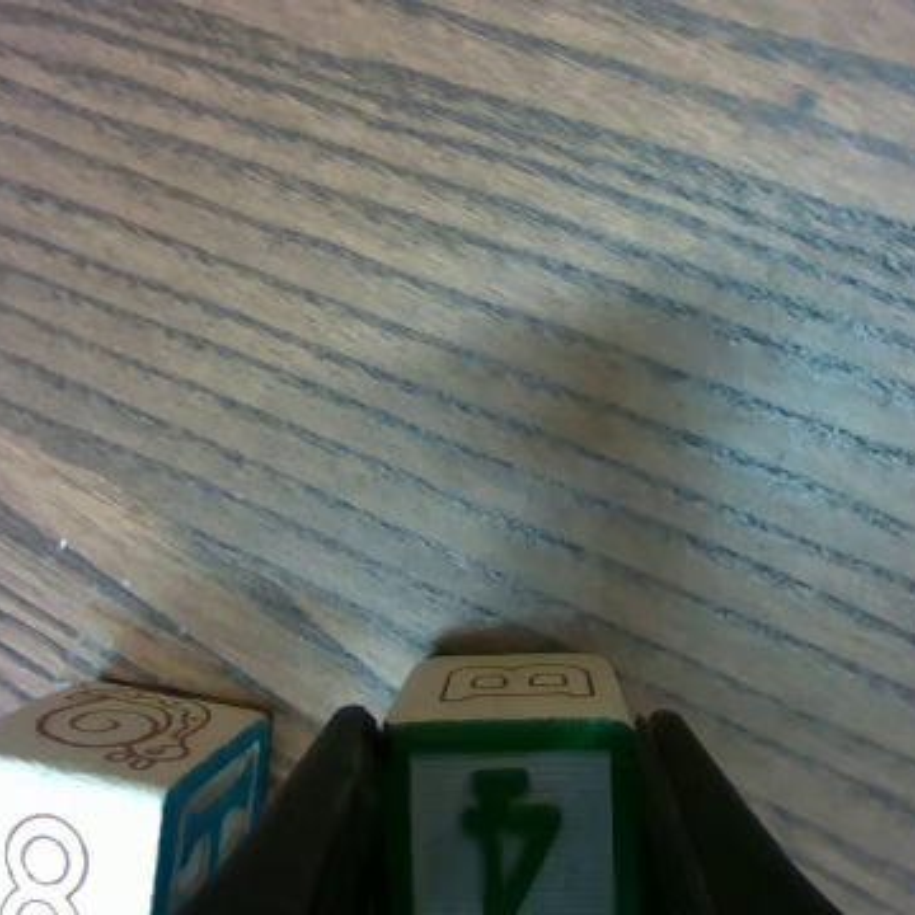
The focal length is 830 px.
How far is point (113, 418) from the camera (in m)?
0.130
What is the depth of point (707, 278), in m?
0.122
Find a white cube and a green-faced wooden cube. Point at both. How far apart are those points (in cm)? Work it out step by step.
White cube: pixel (100, 791), depth ≈ 9.7 cm
Green-faced wooden cube: pixel (512, 840), depth ≈ 8.3 cm
Difference across the image ≈ 4.9 cm
Depth difference = 9.7 - 8.3 = 1.4 cm
Total distance = sqrt(difference across the image^2 + depth difference^2) = sqrt(4.9^2 + 1.4^2) = 5.1 cm
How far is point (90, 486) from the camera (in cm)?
13.1
